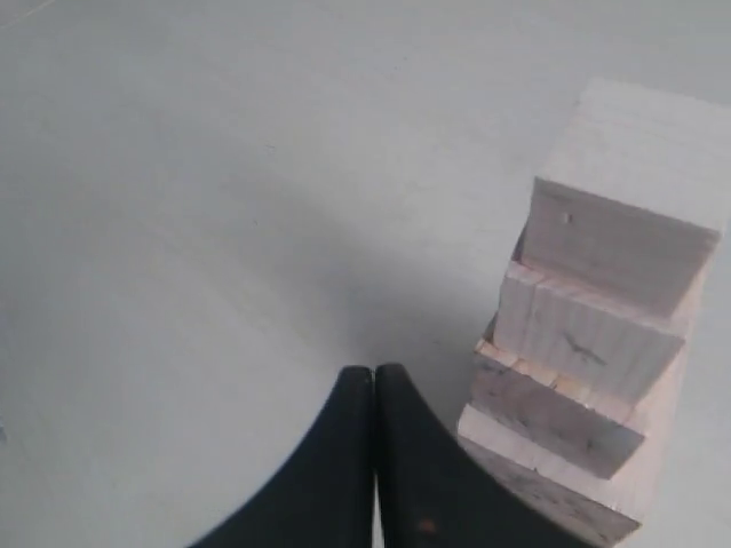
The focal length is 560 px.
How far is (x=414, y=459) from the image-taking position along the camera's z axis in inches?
3.23

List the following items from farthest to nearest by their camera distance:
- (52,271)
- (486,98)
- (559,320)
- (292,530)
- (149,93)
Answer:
(149,93)
(486,98)
(52,271)
(559,320)
(292,530)

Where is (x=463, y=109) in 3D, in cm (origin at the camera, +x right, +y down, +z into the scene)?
(8.6, -14.4, 48.7)

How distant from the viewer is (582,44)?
51.1cm

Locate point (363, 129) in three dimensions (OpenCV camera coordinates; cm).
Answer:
(-0.2, -12.7, 49.2)

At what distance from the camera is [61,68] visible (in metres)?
0.617

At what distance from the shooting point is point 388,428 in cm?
9.2

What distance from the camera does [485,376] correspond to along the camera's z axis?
8.81 inches

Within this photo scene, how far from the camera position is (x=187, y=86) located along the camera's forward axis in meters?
0.565

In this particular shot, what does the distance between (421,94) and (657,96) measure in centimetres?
38.1

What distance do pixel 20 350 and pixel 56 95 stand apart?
1.007 feet

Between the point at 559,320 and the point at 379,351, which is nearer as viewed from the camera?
the point at 559,320

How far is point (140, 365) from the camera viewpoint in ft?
1.290

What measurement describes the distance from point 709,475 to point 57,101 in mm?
639

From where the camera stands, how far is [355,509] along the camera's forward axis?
0.070 metres

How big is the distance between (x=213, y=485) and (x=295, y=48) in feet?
1.403

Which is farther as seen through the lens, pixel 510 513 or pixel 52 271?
pixel 52 271

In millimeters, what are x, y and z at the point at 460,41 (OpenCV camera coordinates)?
(92, -225, 541)

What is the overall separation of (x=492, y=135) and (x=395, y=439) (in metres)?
0.414

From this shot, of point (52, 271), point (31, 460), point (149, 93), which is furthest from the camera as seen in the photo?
point (149, 93)

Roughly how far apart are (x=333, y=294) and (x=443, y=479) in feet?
1.072

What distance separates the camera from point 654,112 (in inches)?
5.62

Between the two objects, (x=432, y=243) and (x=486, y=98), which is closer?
(x=432, y=243)
